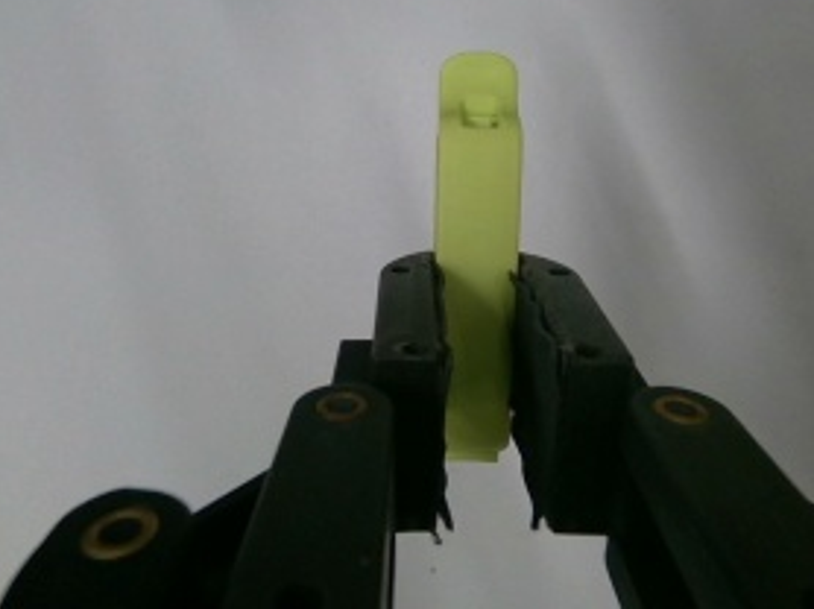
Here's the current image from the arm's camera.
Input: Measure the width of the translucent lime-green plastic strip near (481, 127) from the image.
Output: 1.1 centimetres
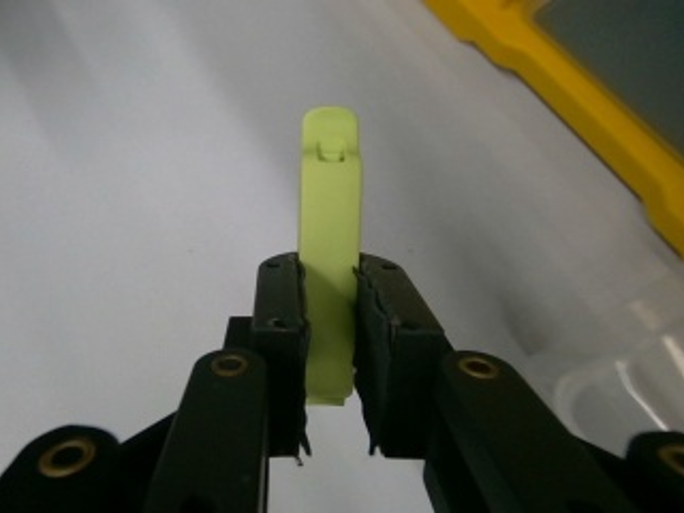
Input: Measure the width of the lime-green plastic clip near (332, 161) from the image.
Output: 1.1 centimetres
